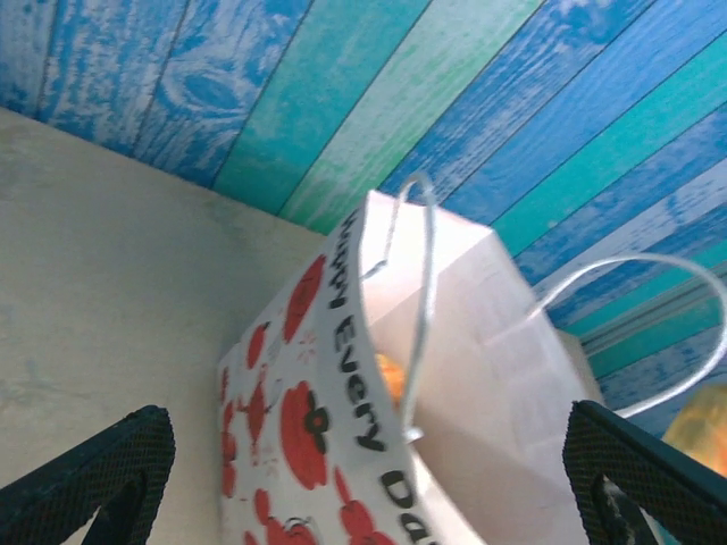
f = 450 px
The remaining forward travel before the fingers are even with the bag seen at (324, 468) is 0.082 m.
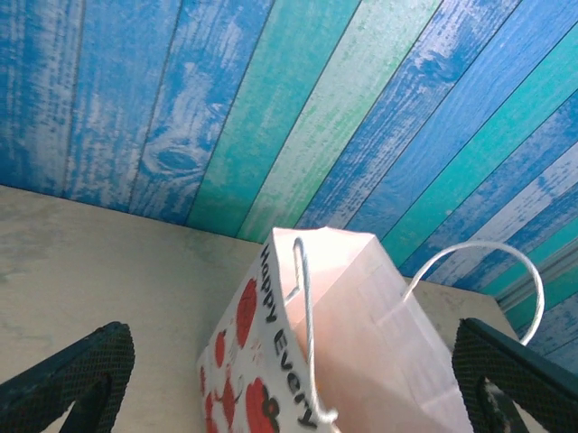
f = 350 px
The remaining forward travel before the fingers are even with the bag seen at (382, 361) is 0.155 m.
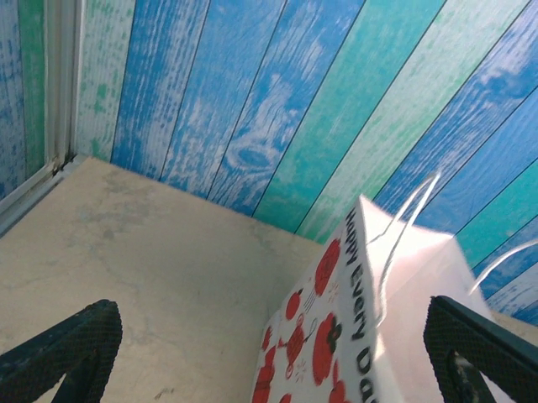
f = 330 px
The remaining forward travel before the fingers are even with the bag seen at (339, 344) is 0.100 m.
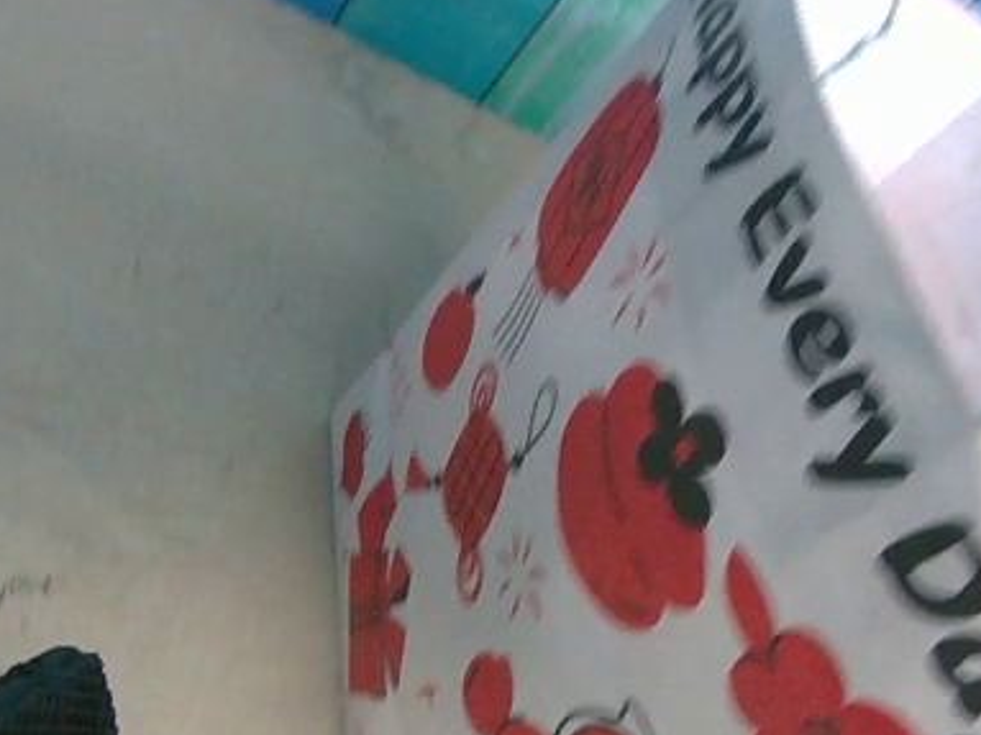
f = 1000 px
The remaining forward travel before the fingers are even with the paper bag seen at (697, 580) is 0.088 m.
